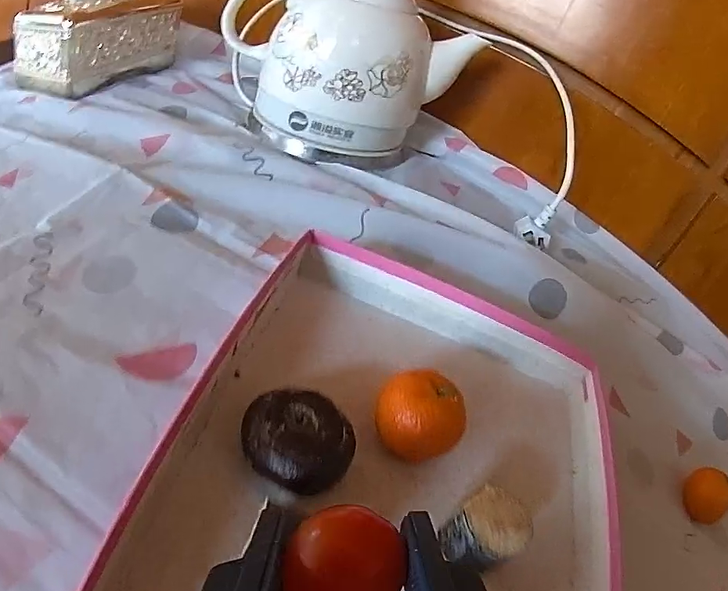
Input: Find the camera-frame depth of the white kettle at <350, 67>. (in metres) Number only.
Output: 0.365
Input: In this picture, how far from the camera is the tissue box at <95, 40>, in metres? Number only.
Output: 0.396
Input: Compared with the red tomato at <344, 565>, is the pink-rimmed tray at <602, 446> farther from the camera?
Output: Yes
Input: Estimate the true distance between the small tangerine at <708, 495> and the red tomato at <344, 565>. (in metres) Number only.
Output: 0.301
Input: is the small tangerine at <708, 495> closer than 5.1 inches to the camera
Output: No
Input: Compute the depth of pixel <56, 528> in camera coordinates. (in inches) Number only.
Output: 5.2
